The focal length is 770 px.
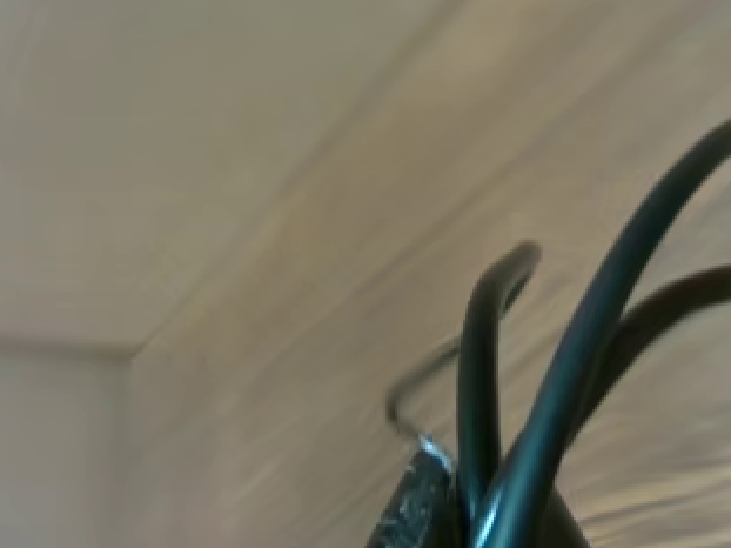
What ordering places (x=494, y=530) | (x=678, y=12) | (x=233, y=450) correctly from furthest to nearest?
(x=233, y=450) > (x=678, y=12) > (x=494, y=530)

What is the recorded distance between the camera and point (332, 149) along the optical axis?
27.87 inches

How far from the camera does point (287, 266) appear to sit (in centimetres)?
75.4

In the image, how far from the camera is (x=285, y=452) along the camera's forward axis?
696 millimetres

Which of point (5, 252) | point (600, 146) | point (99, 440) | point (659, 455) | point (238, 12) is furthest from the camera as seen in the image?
point (99, 440)

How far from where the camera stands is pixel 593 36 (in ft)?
1.404

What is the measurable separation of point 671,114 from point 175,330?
765 millimetres

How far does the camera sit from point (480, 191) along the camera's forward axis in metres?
0.503

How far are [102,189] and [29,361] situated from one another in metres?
0.445

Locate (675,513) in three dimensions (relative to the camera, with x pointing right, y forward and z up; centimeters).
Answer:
(14.2, 33.9, -11.1)

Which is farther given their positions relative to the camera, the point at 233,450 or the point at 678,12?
the point at 233,450

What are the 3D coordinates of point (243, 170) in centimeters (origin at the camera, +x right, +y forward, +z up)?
(-11.3, 75.4, 10.0)

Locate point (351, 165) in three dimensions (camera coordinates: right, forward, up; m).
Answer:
(-0.010, 0.670, 0.094)

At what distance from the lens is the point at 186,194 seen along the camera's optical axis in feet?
2.578

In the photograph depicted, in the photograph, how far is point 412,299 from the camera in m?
0.556

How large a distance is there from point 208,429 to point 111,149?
1.037 feet

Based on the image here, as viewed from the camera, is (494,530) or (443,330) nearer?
(494,530)

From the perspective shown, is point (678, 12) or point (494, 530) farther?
point (678, 12)

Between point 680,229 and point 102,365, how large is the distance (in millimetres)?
965

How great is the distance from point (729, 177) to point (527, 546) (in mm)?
315

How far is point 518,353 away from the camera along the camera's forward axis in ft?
1.469

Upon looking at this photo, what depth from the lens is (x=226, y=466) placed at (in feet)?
2.626

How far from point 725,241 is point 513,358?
0.156 metres
